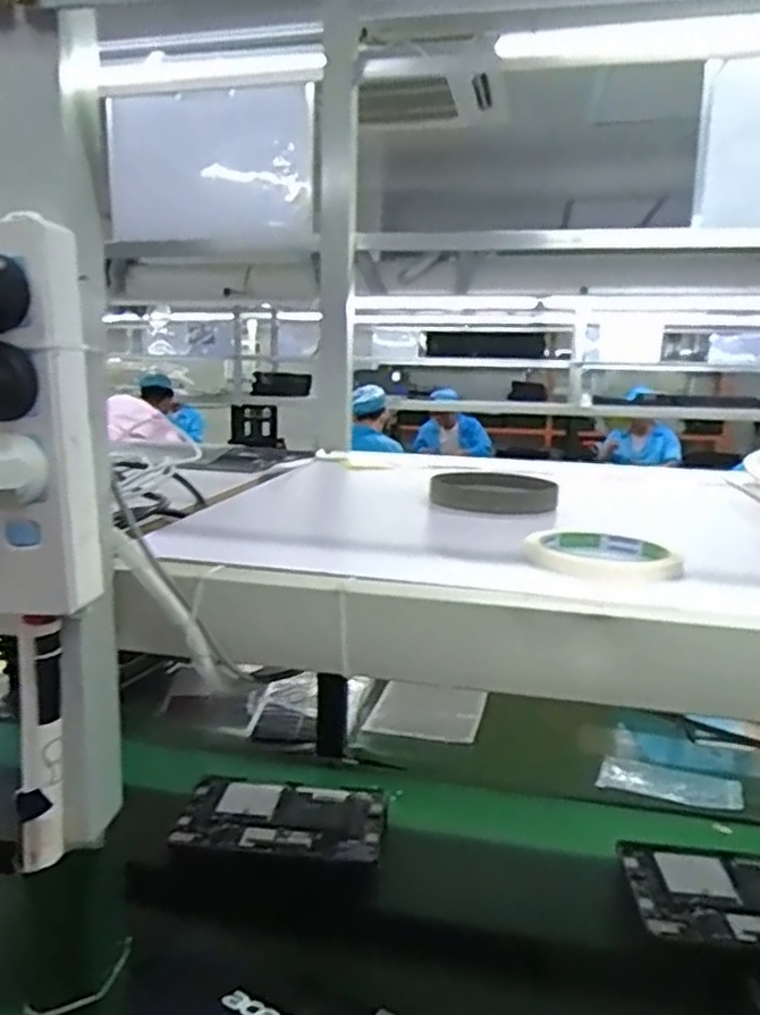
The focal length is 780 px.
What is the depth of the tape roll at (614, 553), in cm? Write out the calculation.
Edges: (525, 550), (683, 562)
Actual span ≈ 10.4 cm
Span in the image = √((683 - 525)² + (562 - 550)²) = 158 px
Depth = focal length · actual span / span in the image = 780 · 10.4 / 158 = 51.3 cm
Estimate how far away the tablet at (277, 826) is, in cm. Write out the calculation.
Edges: (178, 816), (384, 834)
Actual span ≈ 26.4 cm
Span in the image = √((384 - 178)² + (834 - 816)²) = 207 px
Depth = focal length · actual span / span in the image = 780 · 26.4 / 207 = 99.5 cm
